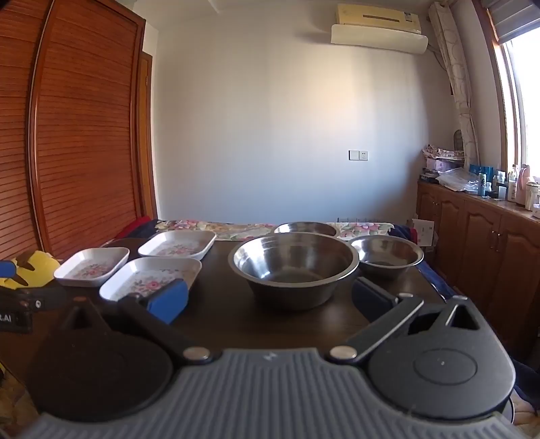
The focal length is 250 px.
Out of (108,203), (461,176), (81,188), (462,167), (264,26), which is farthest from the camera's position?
(264,26)

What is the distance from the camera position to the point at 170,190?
7.783ft

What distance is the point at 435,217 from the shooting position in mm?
1722

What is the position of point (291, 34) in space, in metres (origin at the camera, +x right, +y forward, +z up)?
(0.177, 1.839, 1.753)

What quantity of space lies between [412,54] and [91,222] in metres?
2.837

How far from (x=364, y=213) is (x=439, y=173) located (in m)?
0.796

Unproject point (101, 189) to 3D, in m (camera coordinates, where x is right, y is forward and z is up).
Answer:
(-0.806, 0.960, 0.154)

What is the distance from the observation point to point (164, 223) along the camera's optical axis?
1.410 m

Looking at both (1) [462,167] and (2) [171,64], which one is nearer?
(1) [462,167]

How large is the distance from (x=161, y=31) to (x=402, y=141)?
276.9 centimetres

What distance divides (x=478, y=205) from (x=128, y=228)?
6.681 feet

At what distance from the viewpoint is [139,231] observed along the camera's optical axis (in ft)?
3.893

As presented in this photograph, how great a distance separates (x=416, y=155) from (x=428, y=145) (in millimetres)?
158

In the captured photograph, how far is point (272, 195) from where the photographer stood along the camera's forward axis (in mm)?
2257

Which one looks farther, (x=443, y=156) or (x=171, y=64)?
(x=171, y=64)

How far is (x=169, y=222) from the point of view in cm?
146.2

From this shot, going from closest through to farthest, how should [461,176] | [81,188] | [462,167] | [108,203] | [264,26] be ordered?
[81,188]
[108,203]
[461,176]
[462,167]
[264,26]

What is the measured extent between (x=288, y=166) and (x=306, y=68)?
0.936 metres

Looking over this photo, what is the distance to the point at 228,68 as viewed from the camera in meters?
1.992

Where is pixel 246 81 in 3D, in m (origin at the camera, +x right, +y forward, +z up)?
(-0.245, 2.012, 1.293)

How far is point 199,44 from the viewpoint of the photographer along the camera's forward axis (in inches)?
76.49

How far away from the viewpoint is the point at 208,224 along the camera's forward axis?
60.71 inches

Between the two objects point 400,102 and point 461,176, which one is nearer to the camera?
point 461,176
